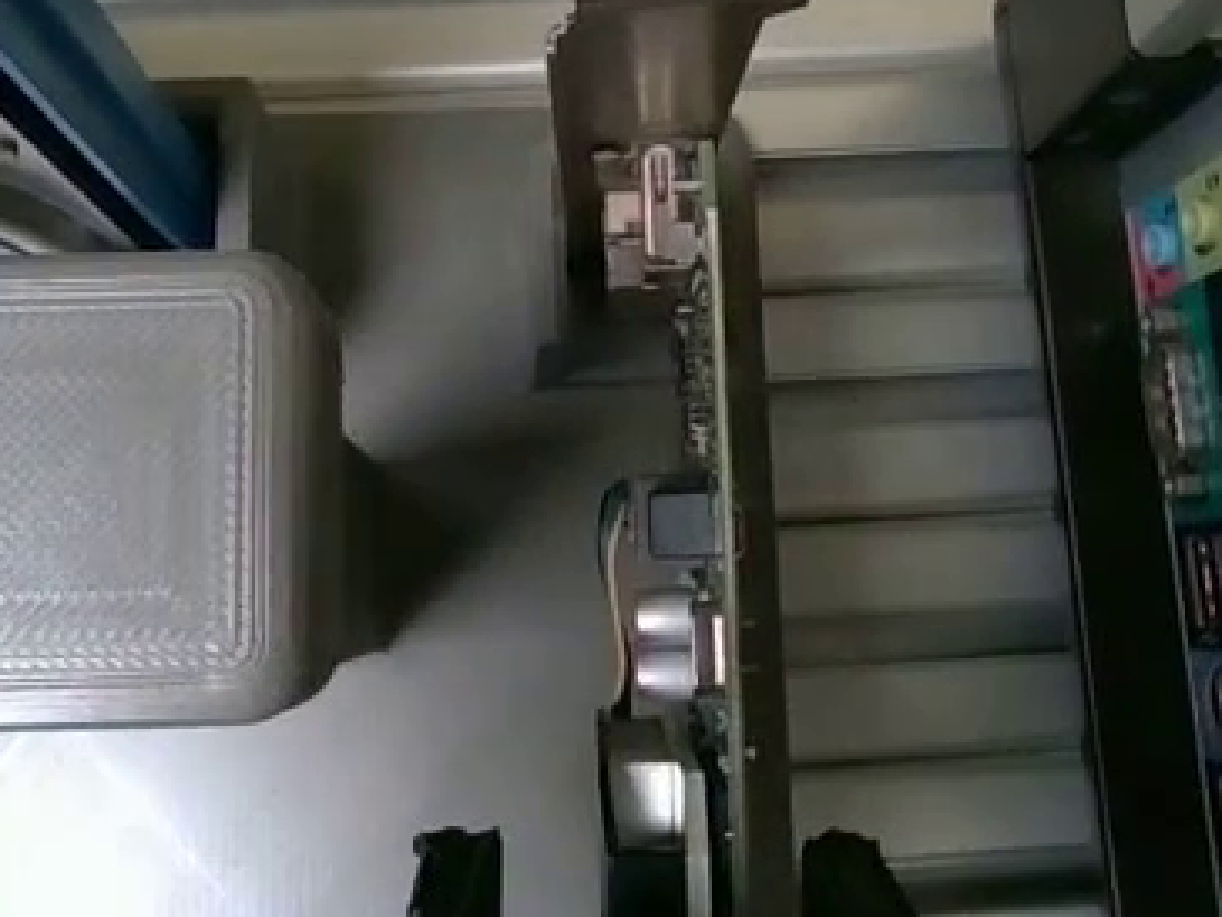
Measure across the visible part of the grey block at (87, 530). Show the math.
Real size ≈ 2.8 cm
Edges: (87, 256), (87, 727)
Size in pixels = 727 − 256 = 471 px
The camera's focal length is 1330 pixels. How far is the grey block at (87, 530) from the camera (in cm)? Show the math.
Distance = focal length × real size ÷ size in pixels = 1330 × 2.8 ÷ 471 = 7.9 cm
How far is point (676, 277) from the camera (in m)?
0.149
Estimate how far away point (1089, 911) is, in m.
0.210
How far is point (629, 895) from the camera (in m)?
0.136
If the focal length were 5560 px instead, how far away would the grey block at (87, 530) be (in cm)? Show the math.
Distance = focal length × real size ÷ size in pixels = 5560 × 2.8 ÷ 471 = 33.1 cm
